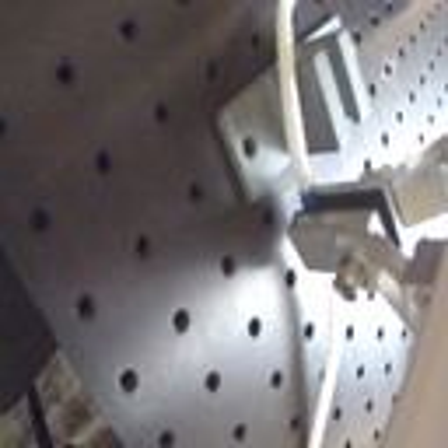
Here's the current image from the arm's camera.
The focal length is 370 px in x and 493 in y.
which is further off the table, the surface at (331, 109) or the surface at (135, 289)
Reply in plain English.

The one that's higher is the surface at (331, 109).

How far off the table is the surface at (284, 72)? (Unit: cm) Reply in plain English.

Measured up from the table, the surface at (284, 72) is at 2.0 cm.

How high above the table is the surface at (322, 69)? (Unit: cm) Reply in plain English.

Relative to the table, the height of the surface at (322, 69) is 2.9 cm.

